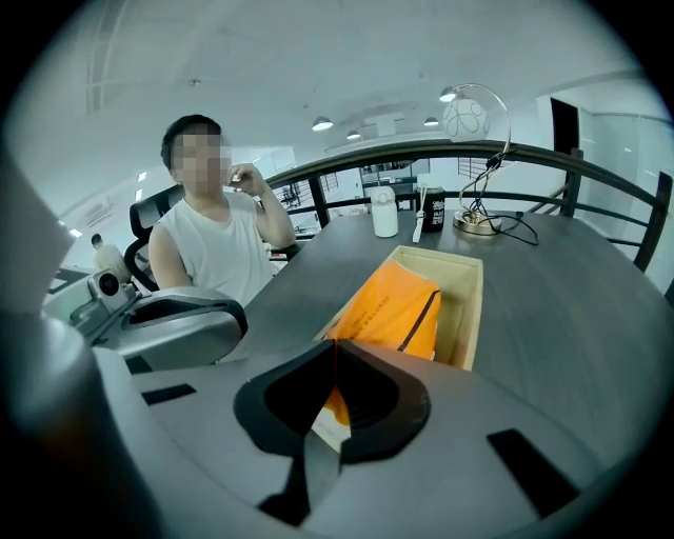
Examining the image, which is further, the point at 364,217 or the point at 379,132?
the point at 379,132

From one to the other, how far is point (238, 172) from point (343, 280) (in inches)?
15.79

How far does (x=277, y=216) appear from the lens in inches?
20.91

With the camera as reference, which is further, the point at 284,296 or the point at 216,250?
the point at 216,250

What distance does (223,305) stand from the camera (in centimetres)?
7.9

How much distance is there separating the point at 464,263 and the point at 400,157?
59.7cm

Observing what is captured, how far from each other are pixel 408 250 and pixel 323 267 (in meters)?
0.211

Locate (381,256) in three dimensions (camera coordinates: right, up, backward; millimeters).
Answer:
(104, 22, -368)

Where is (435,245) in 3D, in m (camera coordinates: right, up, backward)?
(0.240, 0.049, -0.354)

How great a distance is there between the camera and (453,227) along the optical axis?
40.5 cm

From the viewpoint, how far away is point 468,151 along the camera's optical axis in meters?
0.420

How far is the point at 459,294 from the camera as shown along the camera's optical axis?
7.43 inches

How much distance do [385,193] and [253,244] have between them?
1.574ft

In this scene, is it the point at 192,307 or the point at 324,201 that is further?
the point at 324,201

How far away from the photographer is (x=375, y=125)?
4090 millimetres

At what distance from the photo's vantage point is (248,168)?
0.363 m

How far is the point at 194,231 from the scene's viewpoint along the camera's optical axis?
377mm

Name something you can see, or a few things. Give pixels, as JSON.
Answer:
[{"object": "holder", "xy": [466, 306]}, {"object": "tissue pack", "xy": [398, 306]}]
